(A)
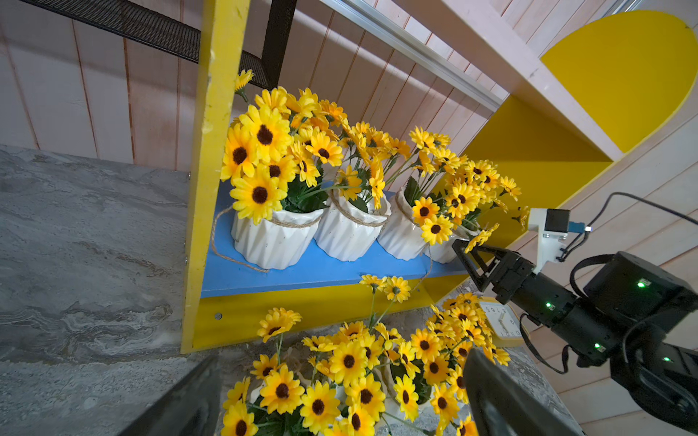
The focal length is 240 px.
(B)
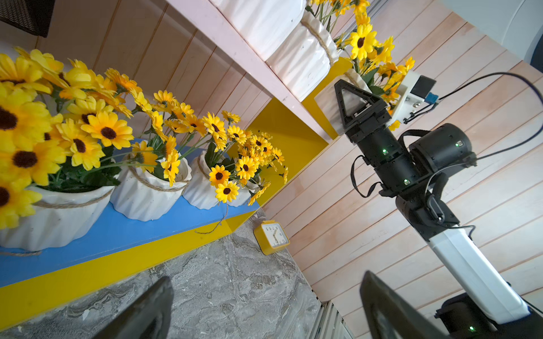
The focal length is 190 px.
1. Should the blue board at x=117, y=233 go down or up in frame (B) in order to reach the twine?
up
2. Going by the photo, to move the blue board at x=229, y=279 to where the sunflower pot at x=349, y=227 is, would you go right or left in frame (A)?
right
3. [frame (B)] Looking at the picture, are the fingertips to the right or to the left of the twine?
right
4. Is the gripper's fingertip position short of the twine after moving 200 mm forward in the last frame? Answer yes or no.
no
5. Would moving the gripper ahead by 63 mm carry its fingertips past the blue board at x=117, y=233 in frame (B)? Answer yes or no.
no
